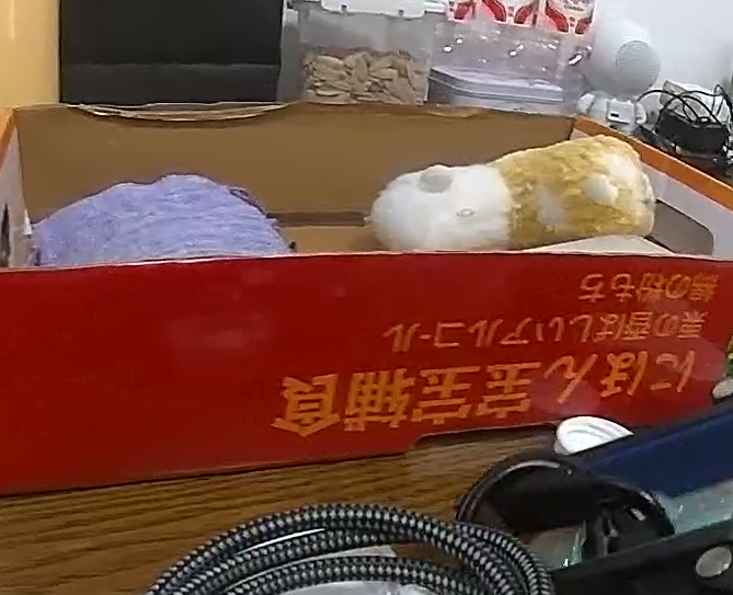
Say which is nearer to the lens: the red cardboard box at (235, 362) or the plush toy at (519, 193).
the red cardboard box

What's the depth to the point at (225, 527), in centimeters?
22.0 centimeters

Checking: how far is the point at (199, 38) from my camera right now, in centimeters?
59.3 centimeters

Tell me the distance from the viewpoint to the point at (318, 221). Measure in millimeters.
456 millimeters

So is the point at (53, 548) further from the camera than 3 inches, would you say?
yes

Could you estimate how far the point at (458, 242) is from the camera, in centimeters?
39.0 centimeters

